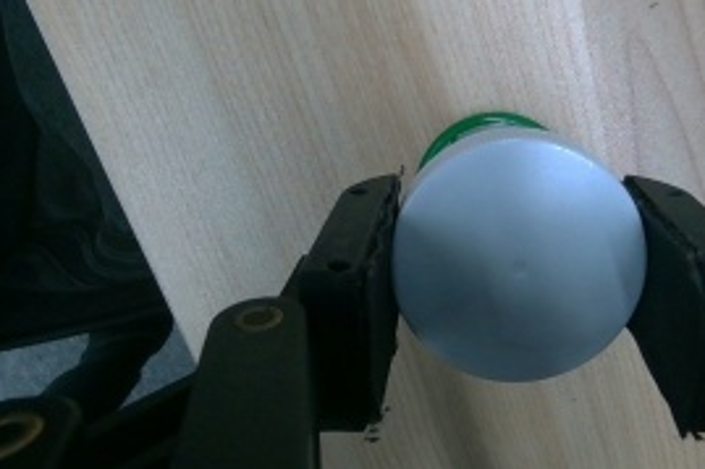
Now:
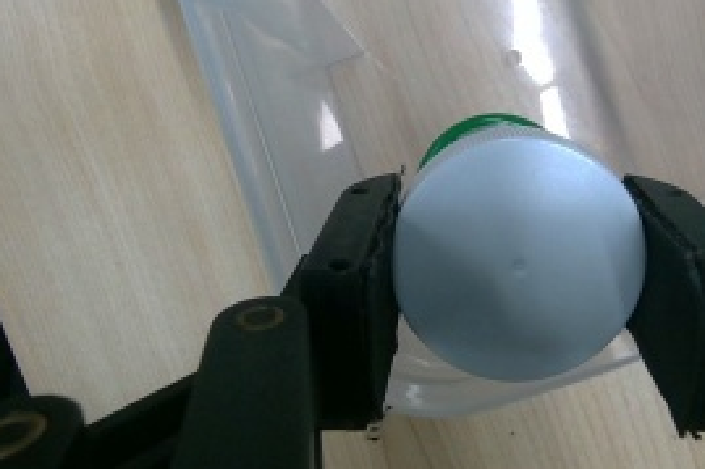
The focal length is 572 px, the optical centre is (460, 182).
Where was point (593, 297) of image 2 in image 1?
moved
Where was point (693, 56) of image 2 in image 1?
out of view
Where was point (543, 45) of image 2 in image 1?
out of view
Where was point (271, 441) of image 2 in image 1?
on the gripper
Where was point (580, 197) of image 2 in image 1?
moved
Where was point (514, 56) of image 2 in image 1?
out of view
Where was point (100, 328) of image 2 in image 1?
out of view
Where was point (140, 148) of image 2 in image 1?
out of view
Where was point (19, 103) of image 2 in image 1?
out of view
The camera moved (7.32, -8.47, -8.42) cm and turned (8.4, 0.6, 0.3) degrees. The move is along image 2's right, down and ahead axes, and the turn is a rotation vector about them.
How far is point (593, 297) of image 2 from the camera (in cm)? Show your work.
In image 1: it moved, so can't triangulate
Estimated depth ≈ 8.8 cm
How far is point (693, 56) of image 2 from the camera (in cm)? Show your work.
In image 1: out of view, so can't triangulate
Estimated depth ≈ 21.5 cm
